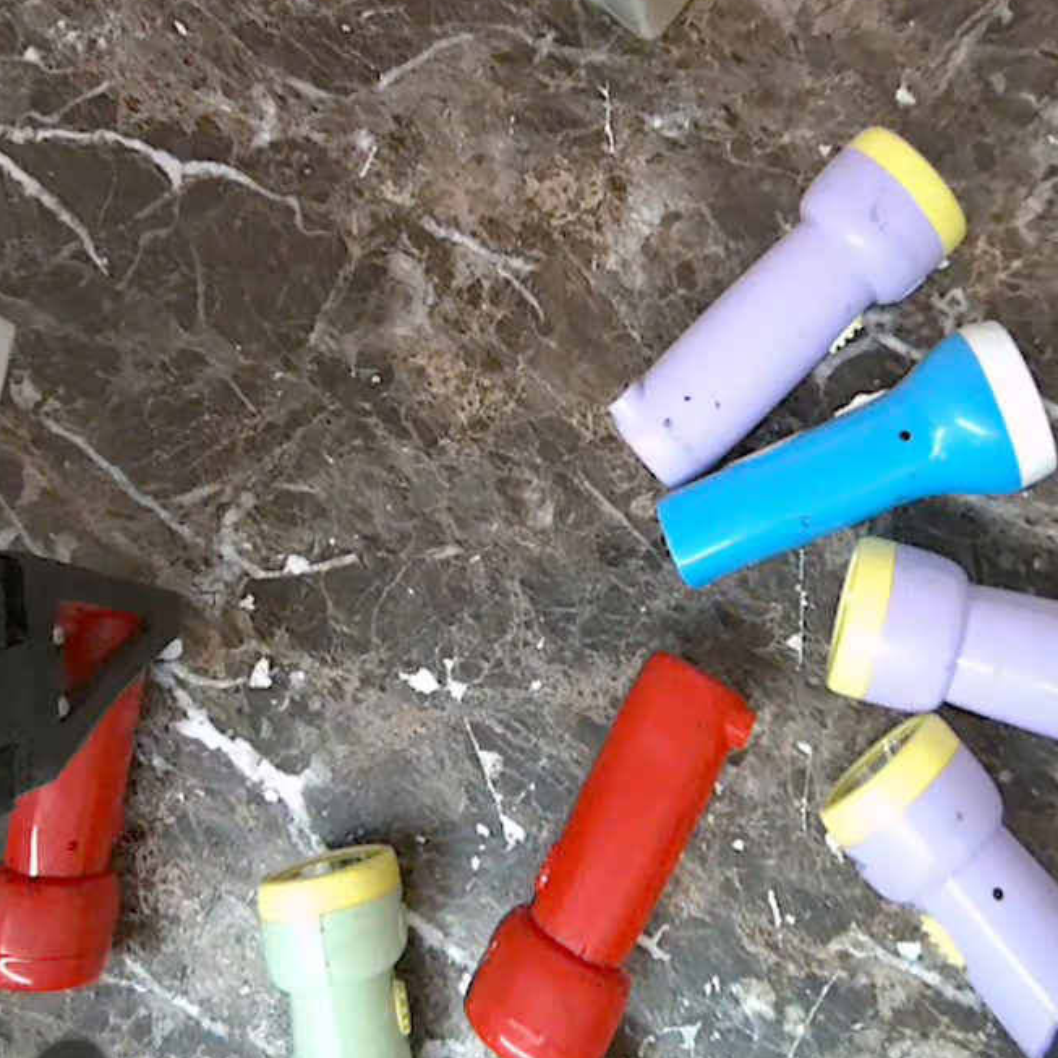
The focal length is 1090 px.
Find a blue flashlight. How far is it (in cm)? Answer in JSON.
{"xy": [961, 430], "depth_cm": 31.2}
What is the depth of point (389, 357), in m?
0.402
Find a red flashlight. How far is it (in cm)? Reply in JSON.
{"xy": [551, 990], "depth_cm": 32.0}
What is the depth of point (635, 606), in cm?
37.0
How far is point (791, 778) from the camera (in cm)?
35.2
